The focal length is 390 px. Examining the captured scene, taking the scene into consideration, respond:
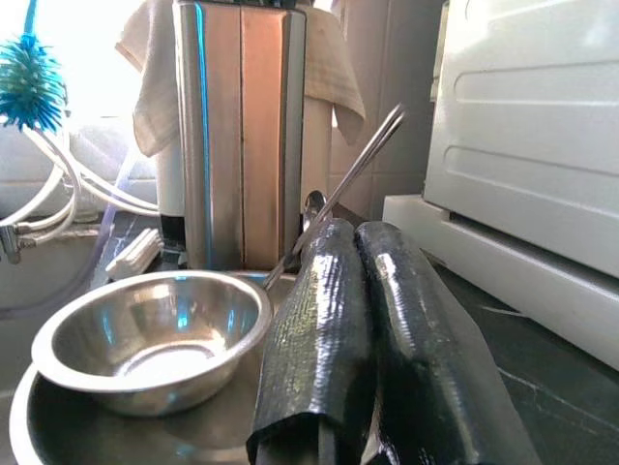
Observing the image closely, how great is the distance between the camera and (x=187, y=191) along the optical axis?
0.358m

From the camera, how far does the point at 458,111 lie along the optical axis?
0.445 m

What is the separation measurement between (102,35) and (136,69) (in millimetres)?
167

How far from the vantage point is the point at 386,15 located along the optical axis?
0.611 m

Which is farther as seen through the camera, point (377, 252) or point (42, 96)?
point (42, 96)

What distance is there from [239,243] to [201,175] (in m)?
0.074

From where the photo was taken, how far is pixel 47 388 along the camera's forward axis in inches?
7.32

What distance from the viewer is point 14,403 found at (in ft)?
0.550

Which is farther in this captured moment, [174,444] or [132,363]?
[132,363]

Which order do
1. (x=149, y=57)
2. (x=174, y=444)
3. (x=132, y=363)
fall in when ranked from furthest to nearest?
(x=149, y=57) > (x=132, y=363) > (x=174, y=444)

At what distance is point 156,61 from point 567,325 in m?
0.456

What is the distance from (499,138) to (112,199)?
1.482ft

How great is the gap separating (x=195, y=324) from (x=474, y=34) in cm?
40.7

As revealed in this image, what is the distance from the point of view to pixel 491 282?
40.0 centimetres

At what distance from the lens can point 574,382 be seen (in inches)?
9.87

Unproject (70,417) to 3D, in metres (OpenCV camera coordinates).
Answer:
(-0.115, 0.092, 0.183)

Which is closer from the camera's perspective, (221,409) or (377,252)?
(377,252)

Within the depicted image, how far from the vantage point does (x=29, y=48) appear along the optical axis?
359 mm

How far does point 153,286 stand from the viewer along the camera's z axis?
25.8cm

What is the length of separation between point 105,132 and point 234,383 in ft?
1.436

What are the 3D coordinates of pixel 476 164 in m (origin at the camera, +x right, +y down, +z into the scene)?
(0.183, -0.067, 0.424)

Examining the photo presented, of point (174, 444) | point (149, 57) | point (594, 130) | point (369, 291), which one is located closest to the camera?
point (369, 291)

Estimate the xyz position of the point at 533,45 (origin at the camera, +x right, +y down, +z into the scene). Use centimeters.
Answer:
(20.7, -16.6, 35.5)
